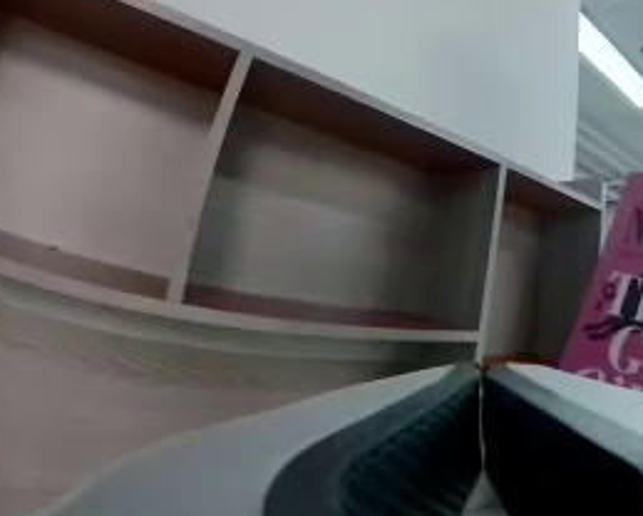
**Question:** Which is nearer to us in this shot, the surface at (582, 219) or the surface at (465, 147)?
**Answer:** surface at (465, 147)

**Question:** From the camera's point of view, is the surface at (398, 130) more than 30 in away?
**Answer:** No

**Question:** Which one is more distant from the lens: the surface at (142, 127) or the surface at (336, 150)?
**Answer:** surface at (336, 150)

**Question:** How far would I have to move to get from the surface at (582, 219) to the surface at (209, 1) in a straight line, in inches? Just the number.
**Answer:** 25.2

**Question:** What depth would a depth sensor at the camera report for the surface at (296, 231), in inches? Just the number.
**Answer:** 18.3

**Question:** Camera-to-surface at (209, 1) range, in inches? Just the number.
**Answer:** 15.9

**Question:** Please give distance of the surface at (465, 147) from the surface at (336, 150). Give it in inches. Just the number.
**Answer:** 6.5

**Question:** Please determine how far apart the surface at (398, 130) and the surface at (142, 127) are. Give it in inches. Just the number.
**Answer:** 10.7

